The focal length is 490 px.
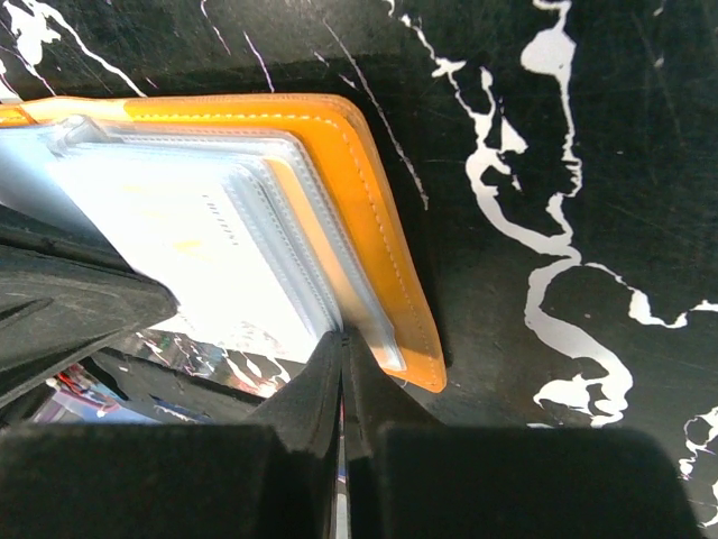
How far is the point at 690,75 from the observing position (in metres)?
0.064

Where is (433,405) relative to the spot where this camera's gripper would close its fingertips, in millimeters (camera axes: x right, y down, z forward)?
(32, 29, 27)

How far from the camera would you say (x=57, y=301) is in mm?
140

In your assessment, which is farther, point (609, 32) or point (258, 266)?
point (258, 266)

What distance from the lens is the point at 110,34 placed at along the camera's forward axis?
0.099m

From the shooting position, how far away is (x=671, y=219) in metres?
0.081

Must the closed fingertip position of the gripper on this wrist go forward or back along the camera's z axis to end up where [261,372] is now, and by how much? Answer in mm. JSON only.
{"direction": "forward", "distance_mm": 77}

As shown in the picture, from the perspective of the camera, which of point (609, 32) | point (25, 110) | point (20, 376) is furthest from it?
point (20, 376)

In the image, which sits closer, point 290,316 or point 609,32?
point 609,32

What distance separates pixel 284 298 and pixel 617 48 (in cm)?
9.5

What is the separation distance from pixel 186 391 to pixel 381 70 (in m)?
0.300

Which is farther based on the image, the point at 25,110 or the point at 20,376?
the point at 20,376

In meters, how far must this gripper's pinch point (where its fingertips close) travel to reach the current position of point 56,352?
0.092

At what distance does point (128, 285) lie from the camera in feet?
0.479

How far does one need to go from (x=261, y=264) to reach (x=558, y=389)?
0.087 m

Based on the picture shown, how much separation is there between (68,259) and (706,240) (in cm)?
15.6

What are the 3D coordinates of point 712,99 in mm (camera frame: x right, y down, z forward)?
(47, -23, 65)

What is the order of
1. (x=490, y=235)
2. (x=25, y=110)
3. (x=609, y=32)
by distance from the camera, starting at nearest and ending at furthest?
(x=609, y=32), (x=490, y=235), (x=25, y=110)

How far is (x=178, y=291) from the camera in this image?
15.3 cm

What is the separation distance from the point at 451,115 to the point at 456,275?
43mm

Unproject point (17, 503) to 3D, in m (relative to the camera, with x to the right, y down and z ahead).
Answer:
(-0.021, 0.015, 0.030)

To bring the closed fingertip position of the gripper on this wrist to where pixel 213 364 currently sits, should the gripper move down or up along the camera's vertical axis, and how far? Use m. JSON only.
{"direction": "down", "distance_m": 0.029}

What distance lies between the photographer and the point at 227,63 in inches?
3.67

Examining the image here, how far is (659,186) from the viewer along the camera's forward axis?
7.7 cm

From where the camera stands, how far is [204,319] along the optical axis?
165 millimetres

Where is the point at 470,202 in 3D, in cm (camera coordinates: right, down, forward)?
(2.2, -1.3, 9.6)

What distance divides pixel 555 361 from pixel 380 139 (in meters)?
0.074
